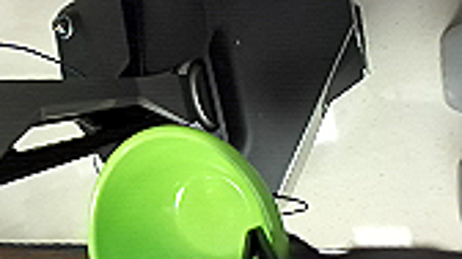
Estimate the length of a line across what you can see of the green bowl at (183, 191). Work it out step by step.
True size: about 11.1 cm
Edges: (94, 191), (268, 191)
Size in the image = 268 - 94 = 174 px
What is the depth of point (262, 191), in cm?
14.5
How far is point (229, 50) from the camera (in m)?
0.42
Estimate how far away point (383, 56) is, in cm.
60.7
